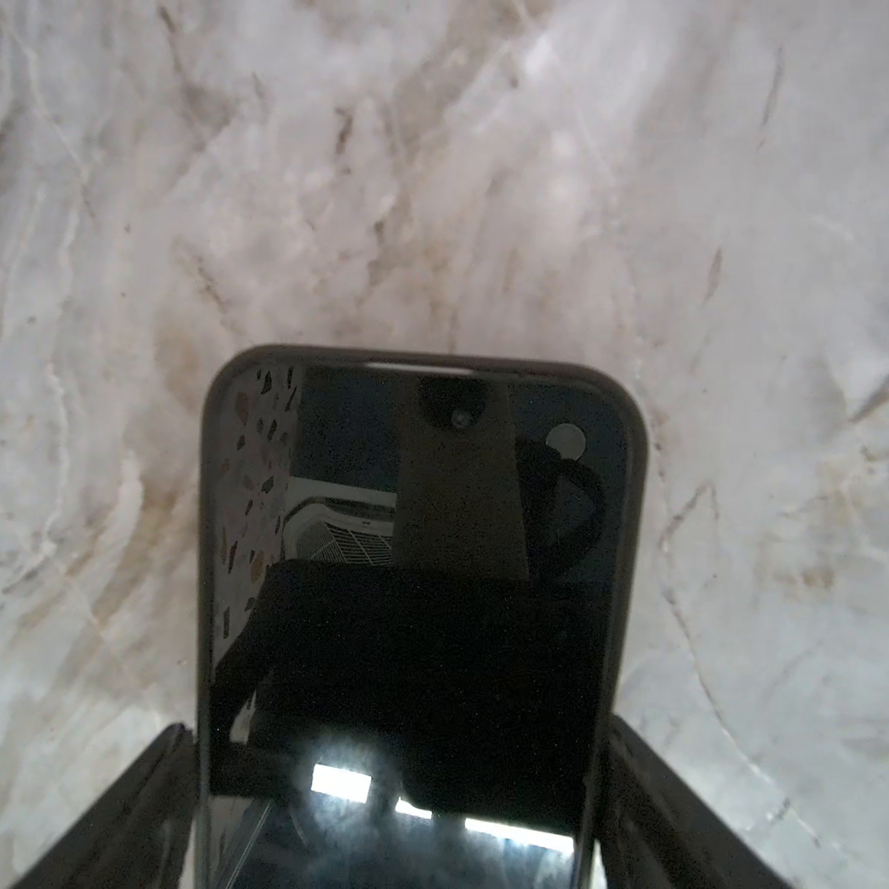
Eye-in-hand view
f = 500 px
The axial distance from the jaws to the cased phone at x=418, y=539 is 1.0 cm.
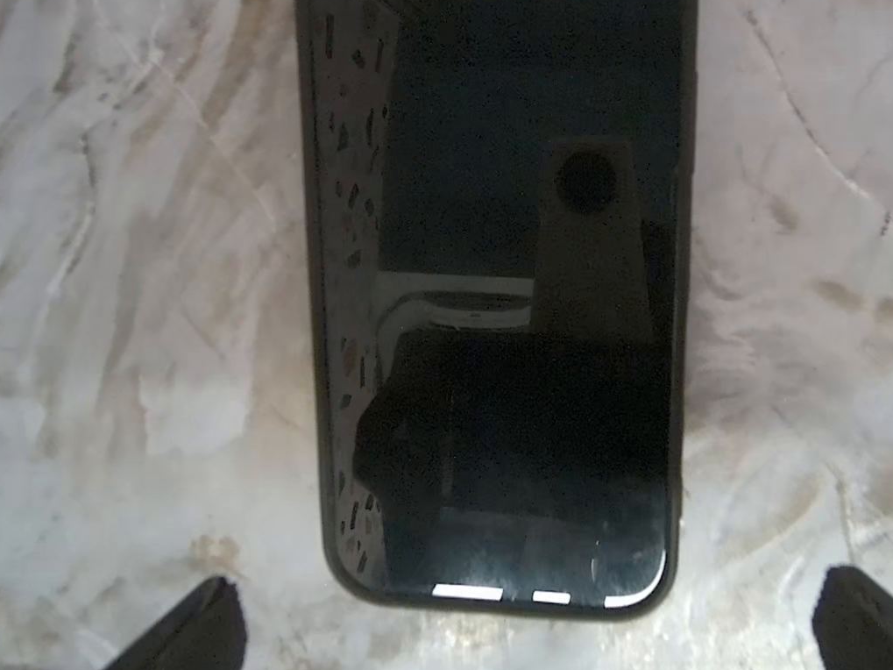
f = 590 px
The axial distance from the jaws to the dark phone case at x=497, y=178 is 5.2 cm.
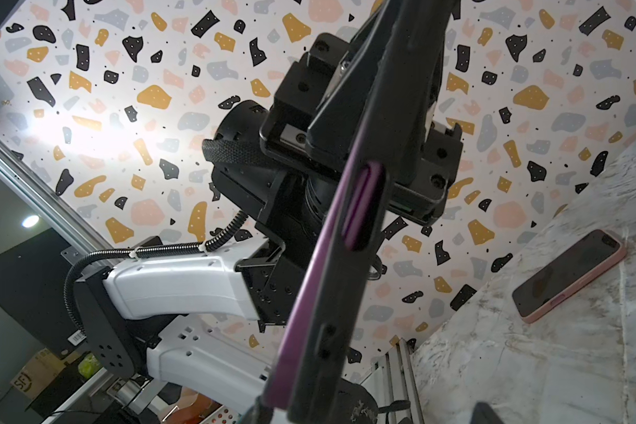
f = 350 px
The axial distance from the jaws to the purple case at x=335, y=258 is 0.6 cm.
